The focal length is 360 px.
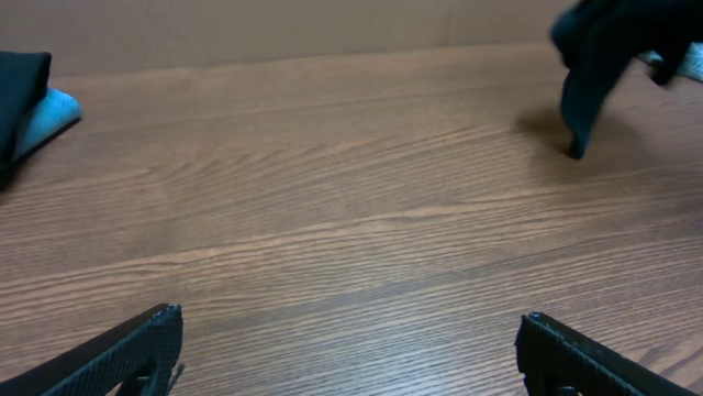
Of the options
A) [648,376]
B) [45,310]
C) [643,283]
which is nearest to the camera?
[648,376]

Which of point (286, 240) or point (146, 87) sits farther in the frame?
point (146, 87)

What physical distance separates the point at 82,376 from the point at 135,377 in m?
0.022

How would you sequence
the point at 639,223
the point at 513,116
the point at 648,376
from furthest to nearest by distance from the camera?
1. the point at 513,116
2. the point at 639,223
3. the point at 648,376

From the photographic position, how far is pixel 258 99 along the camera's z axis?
47.6cm

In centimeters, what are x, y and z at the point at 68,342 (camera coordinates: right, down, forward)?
(-18.6, 9.4, 23.1)

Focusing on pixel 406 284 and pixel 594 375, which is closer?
pixel 594 375

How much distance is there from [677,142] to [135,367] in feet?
1.873

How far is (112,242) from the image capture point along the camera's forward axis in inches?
11.51

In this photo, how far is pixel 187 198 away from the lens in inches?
13.12

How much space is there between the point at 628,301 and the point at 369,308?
0.642ft

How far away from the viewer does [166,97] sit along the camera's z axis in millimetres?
474

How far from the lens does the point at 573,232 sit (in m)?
0.315

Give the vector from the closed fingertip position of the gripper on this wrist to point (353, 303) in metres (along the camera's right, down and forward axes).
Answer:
(0.001, 0.042, 0.164)

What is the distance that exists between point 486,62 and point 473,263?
0.427 m

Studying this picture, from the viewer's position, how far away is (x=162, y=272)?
0.896 feet

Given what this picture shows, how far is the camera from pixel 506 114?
0.465 meters

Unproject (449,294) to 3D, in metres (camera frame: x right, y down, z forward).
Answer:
(0.073, 0.071, 0.267)

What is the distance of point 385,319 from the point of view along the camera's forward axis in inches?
9.85

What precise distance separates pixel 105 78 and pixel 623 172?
0.677 m

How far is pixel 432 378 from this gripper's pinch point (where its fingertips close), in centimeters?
15.7

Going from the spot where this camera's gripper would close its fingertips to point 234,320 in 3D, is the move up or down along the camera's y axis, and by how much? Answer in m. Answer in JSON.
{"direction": "down", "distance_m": 0.050}

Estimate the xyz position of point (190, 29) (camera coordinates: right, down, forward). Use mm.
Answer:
(-235, -246, 513)

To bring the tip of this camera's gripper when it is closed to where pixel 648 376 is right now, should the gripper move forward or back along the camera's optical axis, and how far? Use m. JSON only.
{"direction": "back", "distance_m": 0.034}

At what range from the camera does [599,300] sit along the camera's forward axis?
266 mm

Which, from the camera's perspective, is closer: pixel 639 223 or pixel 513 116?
pixel 639 223

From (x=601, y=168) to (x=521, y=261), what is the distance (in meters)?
0.183
